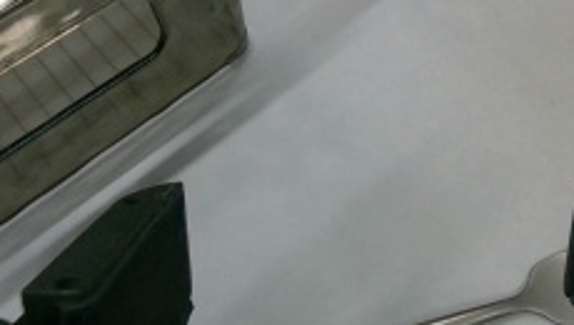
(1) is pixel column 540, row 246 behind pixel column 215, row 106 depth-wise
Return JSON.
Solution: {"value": false}
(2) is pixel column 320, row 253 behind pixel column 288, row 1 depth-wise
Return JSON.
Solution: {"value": false}
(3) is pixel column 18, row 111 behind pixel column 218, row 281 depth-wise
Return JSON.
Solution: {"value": true}
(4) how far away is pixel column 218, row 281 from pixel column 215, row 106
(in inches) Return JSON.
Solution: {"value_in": 2.7}
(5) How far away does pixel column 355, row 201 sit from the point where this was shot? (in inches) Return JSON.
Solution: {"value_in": 7.5}
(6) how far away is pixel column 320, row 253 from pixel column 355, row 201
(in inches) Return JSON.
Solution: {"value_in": 0.9}
